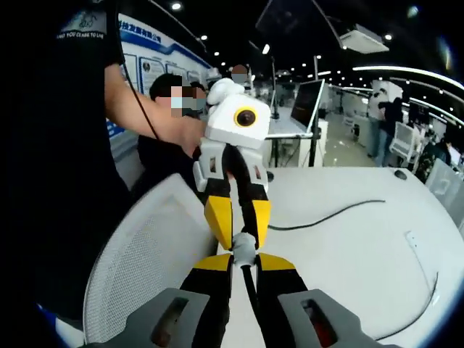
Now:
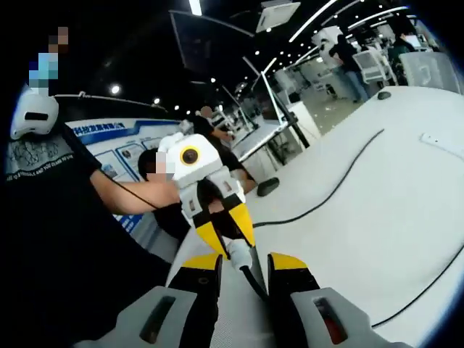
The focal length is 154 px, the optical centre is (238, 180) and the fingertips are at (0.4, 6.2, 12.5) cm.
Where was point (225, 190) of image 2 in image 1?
[254, 175]
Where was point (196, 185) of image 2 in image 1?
[224, 146]
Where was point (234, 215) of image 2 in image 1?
[257, 208]
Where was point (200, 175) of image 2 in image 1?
[234, 141]
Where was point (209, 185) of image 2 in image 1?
[238, 157]
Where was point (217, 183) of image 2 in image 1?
[248, 162]
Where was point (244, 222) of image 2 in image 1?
[263, 221]
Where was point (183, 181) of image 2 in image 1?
[217, 134]
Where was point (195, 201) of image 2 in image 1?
[218, 162]
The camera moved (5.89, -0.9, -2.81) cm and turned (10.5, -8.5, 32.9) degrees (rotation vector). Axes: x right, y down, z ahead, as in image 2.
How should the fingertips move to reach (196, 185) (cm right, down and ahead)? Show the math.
Same point in image 1: (224, 146)
Lens distortion: small
Without the rotation = (224, 146) rotated by (-10.5, 8.5, -32.9) degrees = (238, 180)
Disparity in x = 238 − 196 = 42 px
Pixels from centre = 238 − 238 = 0 px
Depth = (focal length × move right − pixels from centre × move ahead) ÷ disparity = (154 × 5.89 − 0 × (-2.81)) ÷ 42 = (907.06 − 0) ÷ 42 = 907.06 ÷ 42 = 21.6 cm
Right of the camera ≈ -6.1 cm
Down from the camera ≈ 0.7 cm
Offset = (right, down, depth) − fingertips = (-6.1, 0.7, 21.6) − (0.4, 6.2, 12.5) = (-6.5, -5.5, 9.1) cm
Between the fingers? no
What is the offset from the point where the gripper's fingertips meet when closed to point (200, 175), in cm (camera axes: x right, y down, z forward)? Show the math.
Same point in image 1: (234, 141)
Lens distortion: small
Without the rotation = (234, 141) rotated by (-10.5, 8.5, -32.9) degrees = (243, 170)
Disparity in x = 243 − 200 = 43 px
Pixels from centre = 243 − 238 = 5 px
Depth = (focal length × move right − pixels from centre × move ahead) ÷ disparity = (154 × 5.89 − 5 × (-2.81)) ÷ 43 = (907.06 − (-14.05)) ÷ 43 = 921.11 ÷ 43 = 21.4 cm
Right of the camera ≈ -5.5 cm
Down from the camera ≈ -0.6 cm
Offset = (right, down, depth) − fingertips = (-5.5, -0.6, 21.4) − (0.4, 6.2, 12.5) = (-5.9, -6.8, 8.9) cm
Between the fingers? no
